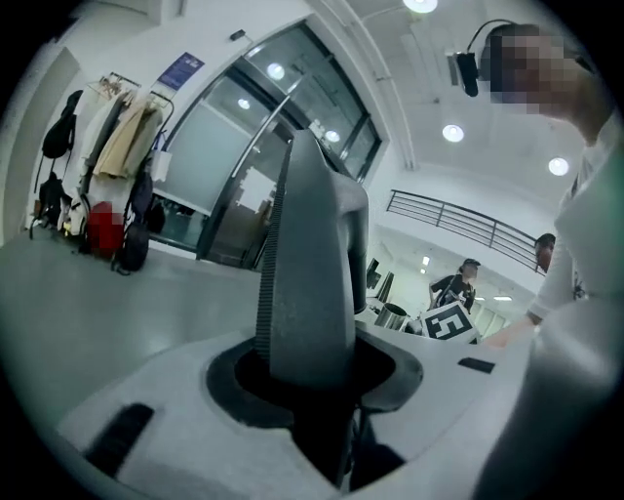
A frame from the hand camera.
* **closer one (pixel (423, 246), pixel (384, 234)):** pixel (423, 246)
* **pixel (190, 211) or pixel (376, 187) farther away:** pixel (376, 187)
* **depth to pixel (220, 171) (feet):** 5.6
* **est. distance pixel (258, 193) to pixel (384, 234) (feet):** 14.6
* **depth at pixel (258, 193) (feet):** 7.1
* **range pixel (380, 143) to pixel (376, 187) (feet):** 4.9
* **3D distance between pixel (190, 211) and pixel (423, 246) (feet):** 17.4
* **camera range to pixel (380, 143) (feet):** 12.0
